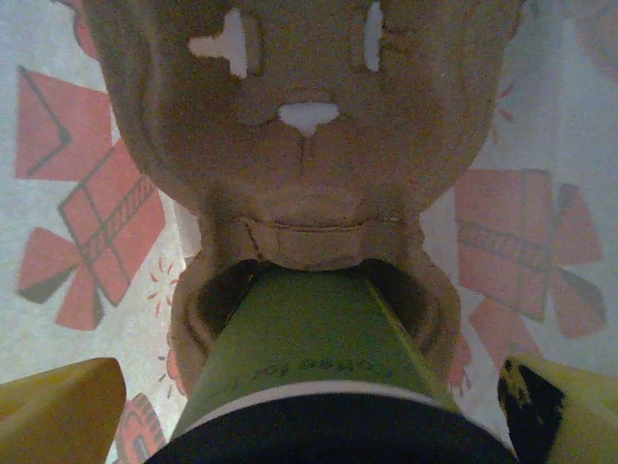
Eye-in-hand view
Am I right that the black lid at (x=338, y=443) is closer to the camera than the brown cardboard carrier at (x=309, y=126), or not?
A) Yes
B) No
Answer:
A
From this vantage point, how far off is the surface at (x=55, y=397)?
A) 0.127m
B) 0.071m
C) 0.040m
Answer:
B
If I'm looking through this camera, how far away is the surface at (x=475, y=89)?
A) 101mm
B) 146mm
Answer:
A
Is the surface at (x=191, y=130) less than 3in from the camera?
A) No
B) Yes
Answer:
A
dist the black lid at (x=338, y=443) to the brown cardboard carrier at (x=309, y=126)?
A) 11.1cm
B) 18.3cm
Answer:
A
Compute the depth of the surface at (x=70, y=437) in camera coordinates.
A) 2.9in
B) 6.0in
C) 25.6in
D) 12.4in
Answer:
A
